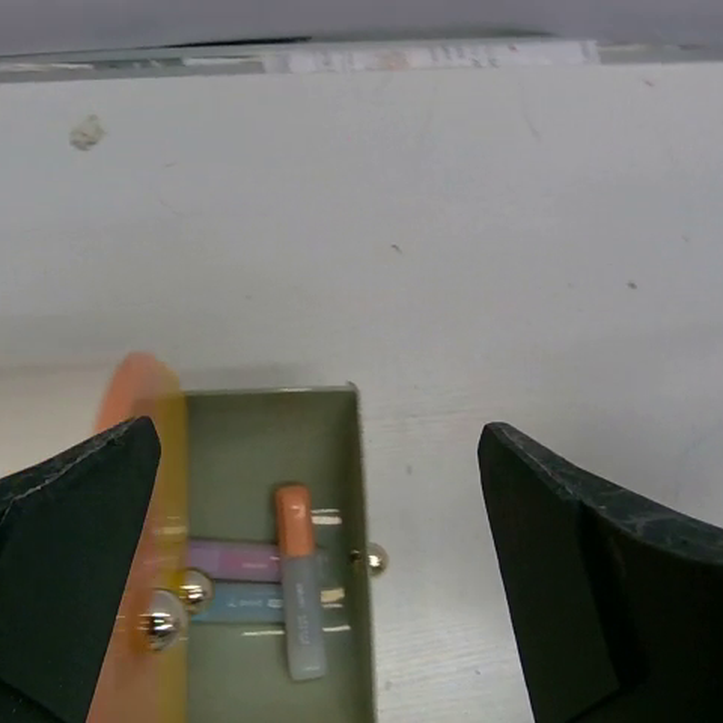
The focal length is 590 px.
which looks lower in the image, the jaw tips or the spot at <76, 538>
the spot at <76, 538>
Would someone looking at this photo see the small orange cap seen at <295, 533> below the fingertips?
yes
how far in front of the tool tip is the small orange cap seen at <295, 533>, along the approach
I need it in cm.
around 7.7 centimeters
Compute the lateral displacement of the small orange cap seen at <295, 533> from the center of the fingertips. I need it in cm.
left: 2.2 centimeters
